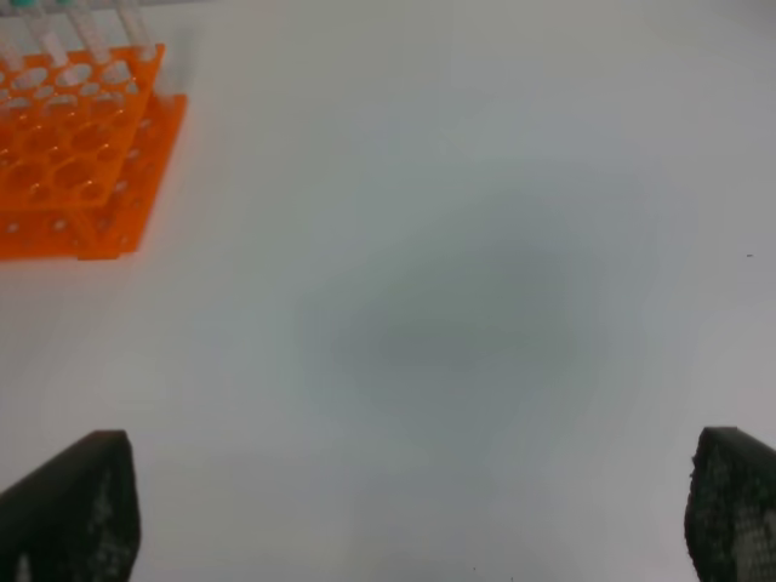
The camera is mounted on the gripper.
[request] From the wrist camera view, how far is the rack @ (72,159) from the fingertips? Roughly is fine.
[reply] 18 inches.
